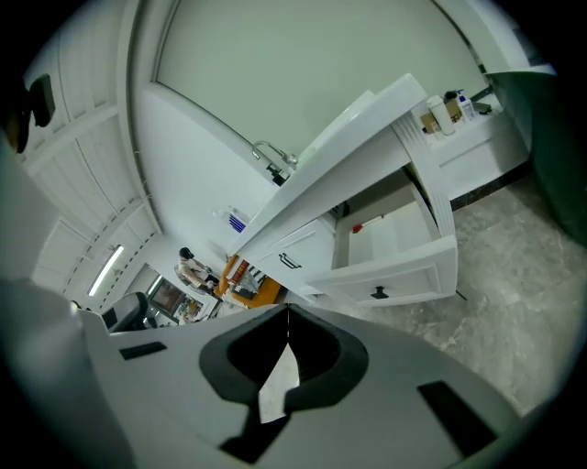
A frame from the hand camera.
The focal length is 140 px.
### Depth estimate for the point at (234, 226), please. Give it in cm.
76.8 centimeters

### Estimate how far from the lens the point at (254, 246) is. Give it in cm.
70.4 centimeters

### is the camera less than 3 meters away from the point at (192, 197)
yes

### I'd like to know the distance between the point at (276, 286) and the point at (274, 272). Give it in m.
0.523 meters

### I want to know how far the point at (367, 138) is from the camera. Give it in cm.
19.6 centimeters

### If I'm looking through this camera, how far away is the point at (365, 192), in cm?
41.0 centimeters

